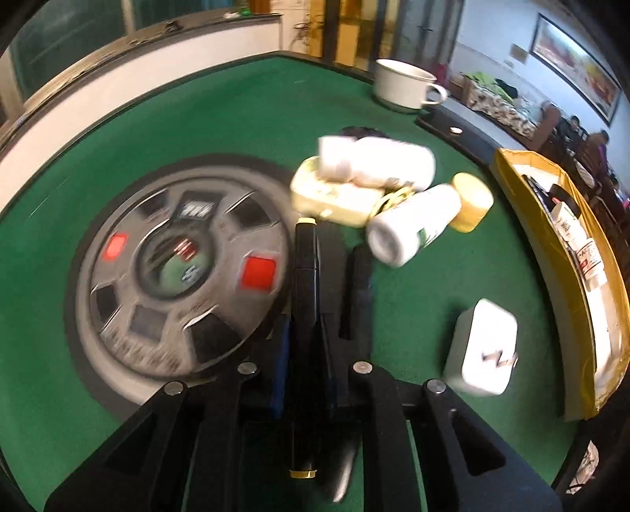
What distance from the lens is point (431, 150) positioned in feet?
0.767

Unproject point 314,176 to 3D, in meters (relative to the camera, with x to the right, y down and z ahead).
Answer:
(0.008, -0.057, 0.161)

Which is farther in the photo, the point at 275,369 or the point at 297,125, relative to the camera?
the point at 297,125

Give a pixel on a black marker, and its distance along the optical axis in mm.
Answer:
(305, 284), 131 mm

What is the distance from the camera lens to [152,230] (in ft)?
0.526

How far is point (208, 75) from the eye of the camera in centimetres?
36.3

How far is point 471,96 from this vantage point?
230.0 cm

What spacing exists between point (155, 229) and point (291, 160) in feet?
0.426

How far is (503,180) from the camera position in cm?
18.7

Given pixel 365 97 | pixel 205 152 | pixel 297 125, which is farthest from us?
pixel 365 97

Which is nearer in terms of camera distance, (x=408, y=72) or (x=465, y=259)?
(x=465, y=259)

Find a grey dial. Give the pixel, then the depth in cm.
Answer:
(177, 271), 14.4 cm

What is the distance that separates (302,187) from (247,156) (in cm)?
8.3

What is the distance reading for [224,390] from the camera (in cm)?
6.8

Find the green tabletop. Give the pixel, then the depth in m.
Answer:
[236,117], 0.251 m

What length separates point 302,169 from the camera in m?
0.166

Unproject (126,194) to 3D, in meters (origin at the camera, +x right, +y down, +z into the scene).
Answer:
(-0.169, -0.062, 0.182)

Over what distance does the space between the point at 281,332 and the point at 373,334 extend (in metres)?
0.057

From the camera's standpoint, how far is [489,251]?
164 mm

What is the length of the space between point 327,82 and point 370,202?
1.031 ft
